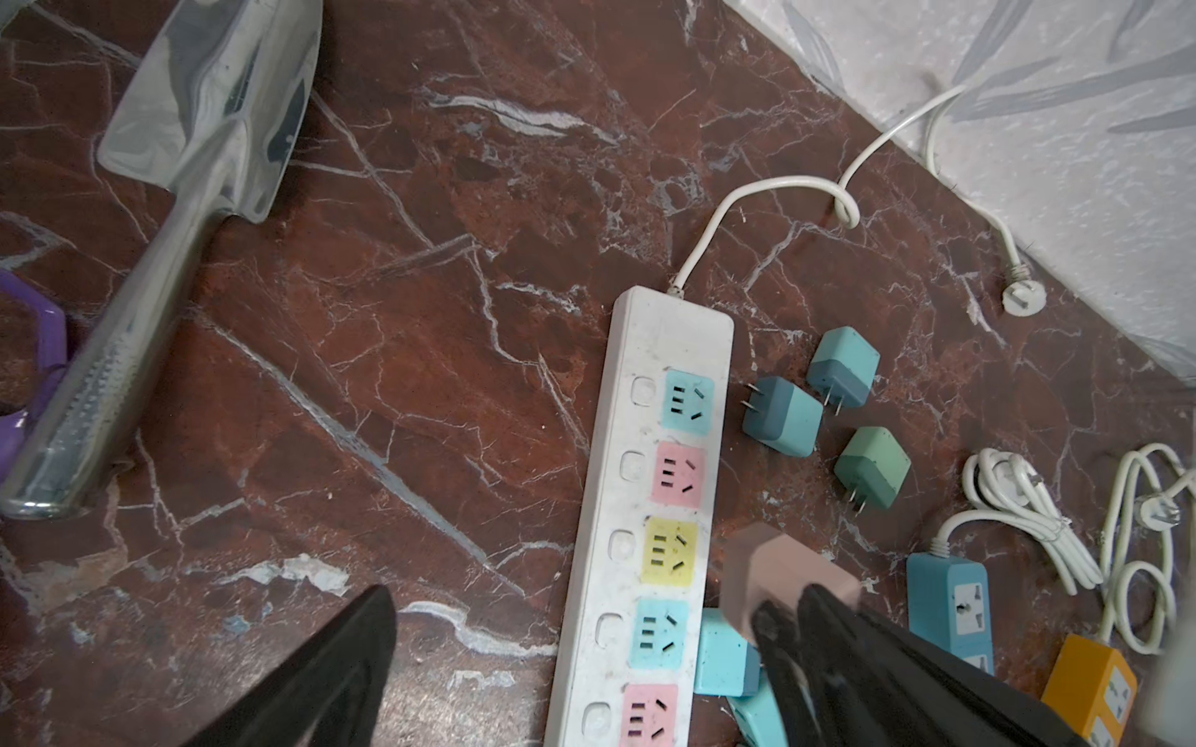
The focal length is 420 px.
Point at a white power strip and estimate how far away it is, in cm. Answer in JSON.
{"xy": [637, 579], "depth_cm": 24.0}
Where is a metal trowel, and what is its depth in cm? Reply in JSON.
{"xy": [201, 133], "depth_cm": 20.6}
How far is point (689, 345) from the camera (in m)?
0.27
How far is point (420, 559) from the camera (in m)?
0.23
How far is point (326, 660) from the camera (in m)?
0.07
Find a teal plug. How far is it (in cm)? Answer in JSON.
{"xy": [782, 418], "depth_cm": 29.2}
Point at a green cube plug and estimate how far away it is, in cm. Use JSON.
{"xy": [874, 462], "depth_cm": 31.7}
